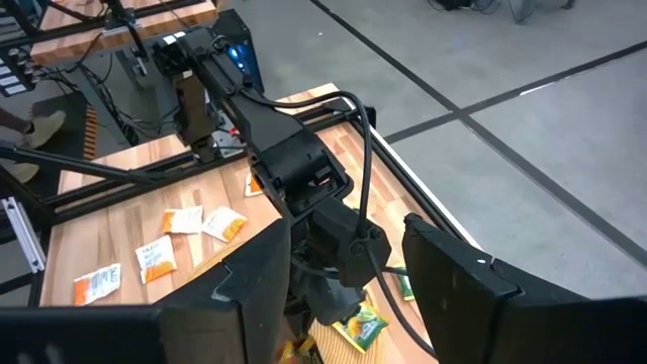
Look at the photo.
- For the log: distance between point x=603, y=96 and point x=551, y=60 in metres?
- 0.51 metres
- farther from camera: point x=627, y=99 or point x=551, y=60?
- Point x=551, y=60
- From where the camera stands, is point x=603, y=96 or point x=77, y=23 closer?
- Point x=77, y=23
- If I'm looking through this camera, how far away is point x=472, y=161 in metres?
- 1.90 metres
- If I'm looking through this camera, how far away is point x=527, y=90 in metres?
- 2.29 metres
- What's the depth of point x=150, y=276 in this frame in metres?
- 0.60 metres
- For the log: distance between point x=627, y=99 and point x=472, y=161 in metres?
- 1.22 metres
